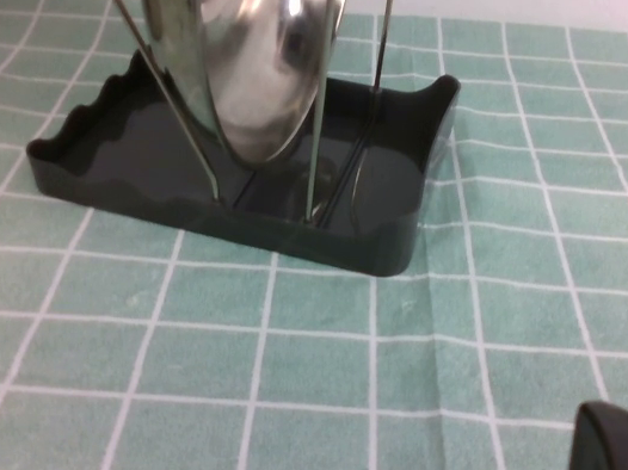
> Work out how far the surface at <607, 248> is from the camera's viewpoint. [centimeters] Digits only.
36.4
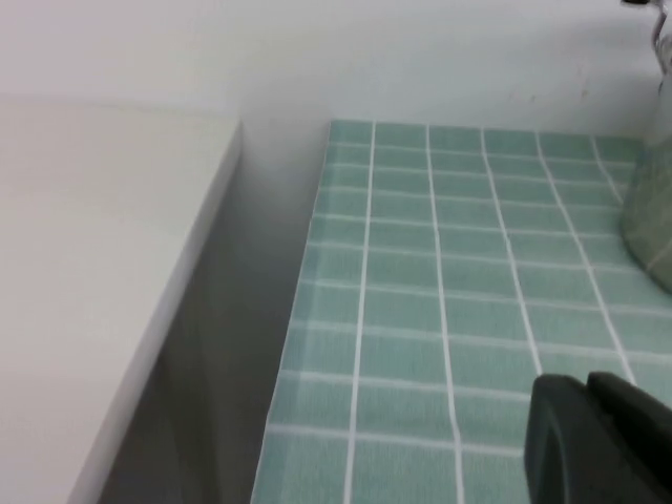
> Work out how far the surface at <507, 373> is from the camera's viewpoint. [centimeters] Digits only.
34.2
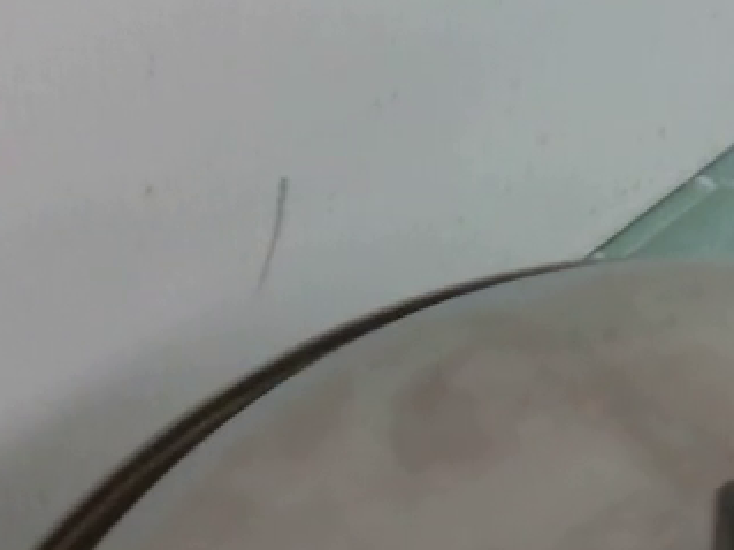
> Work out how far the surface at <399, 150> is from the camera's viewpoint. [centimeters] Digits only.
33.3
